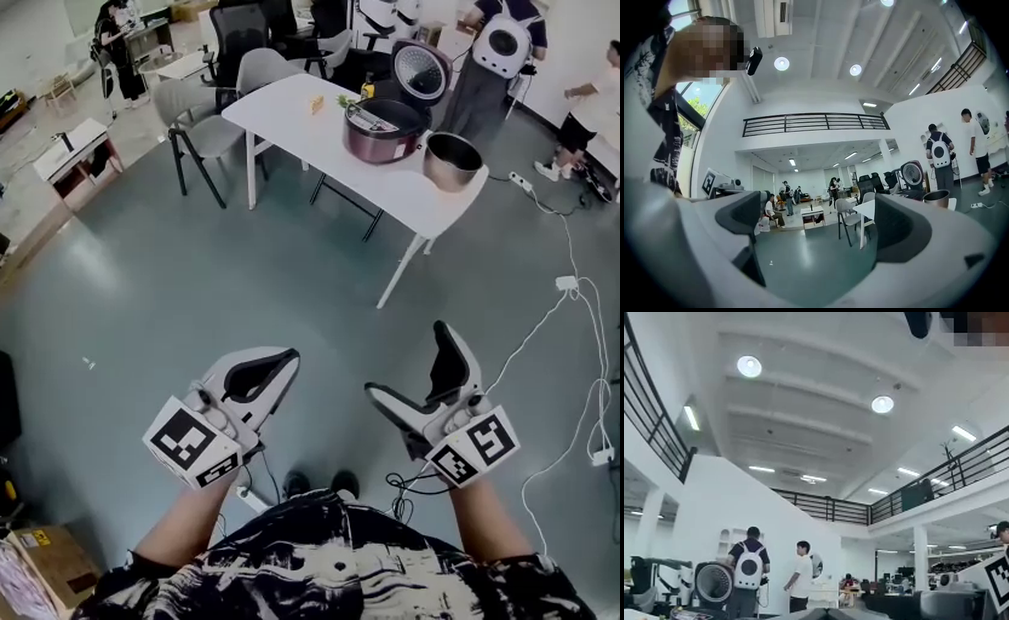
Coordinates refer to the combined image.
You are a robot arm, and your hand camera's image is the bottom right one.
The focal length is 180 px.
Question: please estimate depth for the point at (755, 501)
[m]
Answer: 4.19 metres

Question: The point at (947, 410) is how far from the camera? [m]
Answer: 4.38 metres

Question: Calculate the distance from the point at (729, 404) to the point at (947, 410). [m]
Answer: 6.84 metres

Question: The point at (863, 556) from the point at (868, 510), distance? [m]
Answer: 2.08 metres

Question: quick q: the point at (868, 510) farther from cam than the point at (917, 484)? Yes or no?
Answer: yes

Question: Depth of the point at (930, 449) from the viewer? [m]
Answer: 6.28 metres

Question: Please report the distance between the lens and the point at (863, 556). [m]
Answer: 6.88 metres

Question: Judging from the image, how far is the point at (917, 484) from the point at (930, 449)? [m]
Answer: 2.23 metres

